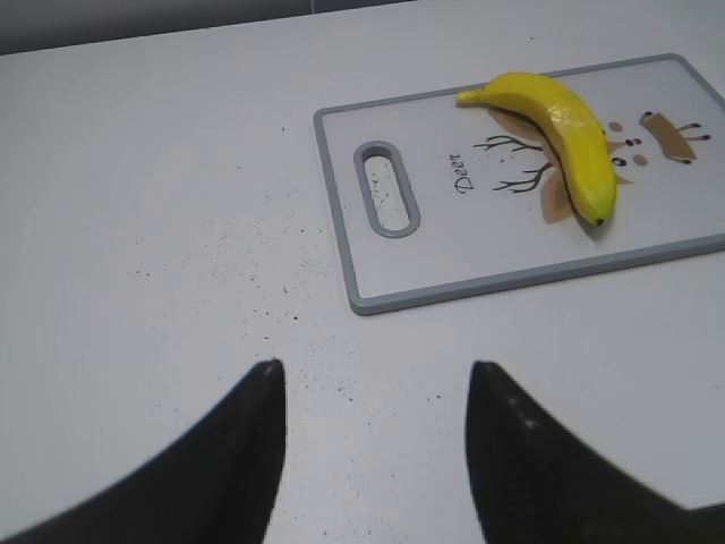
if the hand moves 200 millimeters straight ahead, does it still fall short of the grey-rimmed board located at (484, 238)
Yes.

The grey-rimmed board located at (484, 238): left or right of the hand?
right

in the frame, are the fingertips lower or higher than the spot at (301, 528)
Higher.

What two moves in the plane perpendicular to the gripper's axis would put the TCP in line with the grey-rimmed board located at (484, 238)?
Right 85 millimeters, down 62 millimeters.

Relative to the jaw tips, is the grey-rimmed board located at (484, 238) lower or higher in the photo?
Higher.

